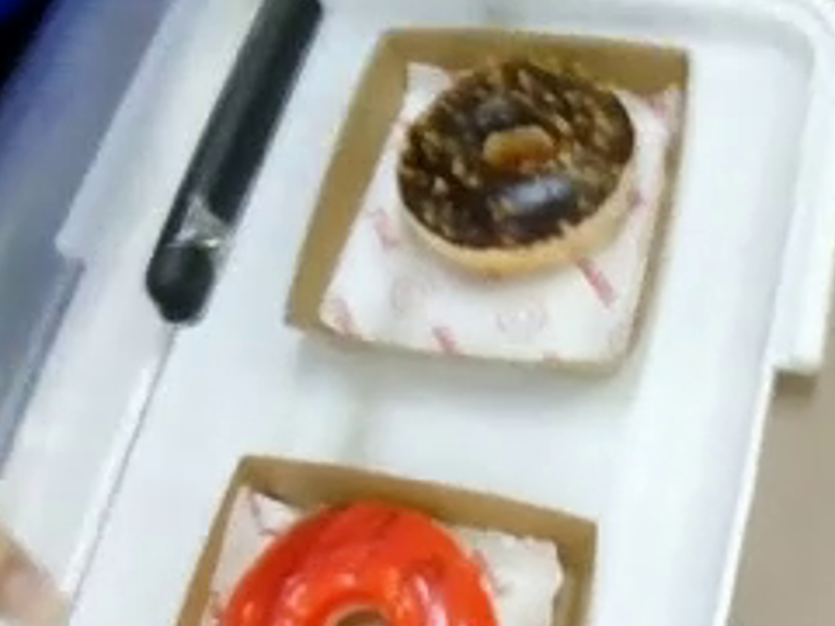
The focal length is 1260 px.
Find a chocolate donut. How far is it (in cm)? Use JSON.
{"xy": [513, 175], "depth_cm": 46.7}
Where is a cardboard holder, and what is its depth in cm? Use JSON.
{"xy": [304, 488], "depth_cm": 43.3}
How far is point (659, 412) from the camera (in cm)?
44.7
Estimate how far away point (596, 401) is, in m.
0.45
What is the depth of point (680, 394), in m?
0.45
